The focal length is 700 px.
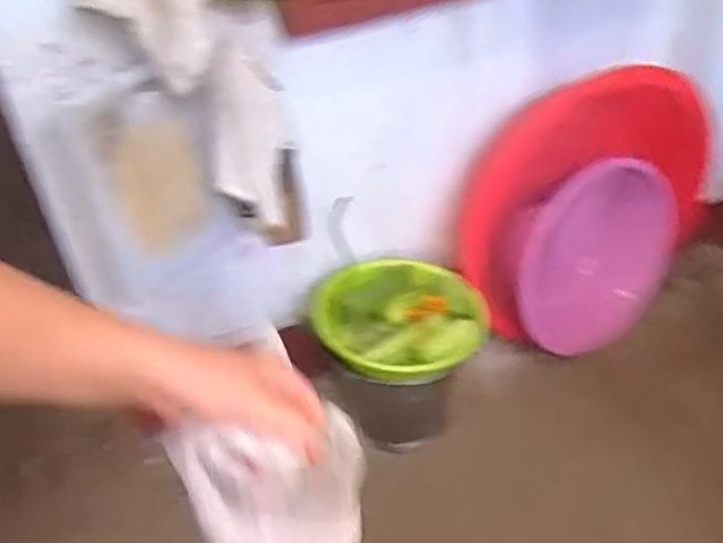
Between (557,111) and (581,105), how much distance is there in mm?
53

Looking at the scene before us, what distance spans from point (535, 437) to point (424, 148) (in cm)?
68.2

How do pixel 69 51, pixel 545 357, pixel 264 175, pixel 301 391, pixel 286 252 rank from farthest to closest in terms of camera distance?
pixel 545 357 → pixel 286 252 → pixel 264 175 → pixel 69 51 → pixel 301 391

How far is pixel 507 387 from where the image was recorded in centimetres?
165.9

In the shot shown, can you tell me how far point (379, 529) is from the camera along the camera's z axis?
1402 mm

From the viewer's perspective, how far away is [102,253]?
1301 millimetres

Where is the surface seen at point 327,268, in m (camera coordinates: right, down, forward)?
(-0.076, -0.007, 1.550)

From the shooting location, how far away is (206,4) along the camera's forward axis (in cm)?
108.6

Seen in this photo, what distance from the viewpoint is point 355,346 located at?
142.1 centimetres

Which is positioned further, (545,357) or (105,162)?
(545,357)

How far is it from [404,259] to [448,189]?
18.4 cm

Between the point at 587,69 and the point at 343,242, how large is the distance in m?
0.673

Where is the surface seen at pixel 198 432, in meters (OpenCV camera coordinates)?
(-0.106, 0.105, 0.447)

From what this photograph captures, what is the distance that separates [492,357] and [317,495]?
1181 mm

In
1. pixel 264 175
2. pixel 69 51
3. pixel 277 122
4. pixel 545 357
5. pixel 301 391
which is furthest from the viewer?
pixel 545 357

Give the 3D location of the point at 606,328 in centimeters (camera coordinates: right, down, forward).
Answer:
(59.7, 13.9, 172.8)

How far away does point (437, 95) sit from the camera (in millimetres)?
1422

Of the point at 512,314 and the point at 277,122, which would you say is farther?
the point at 512,314

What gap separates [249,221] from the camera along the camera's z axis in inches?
55.25

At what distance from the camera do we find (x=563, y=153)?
1571 mm

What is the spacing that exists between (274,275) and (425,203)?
0.373m

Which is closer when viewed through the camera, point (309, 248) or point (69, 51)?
point (69, 51)

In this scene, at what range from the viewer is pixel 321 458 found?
43.9cm
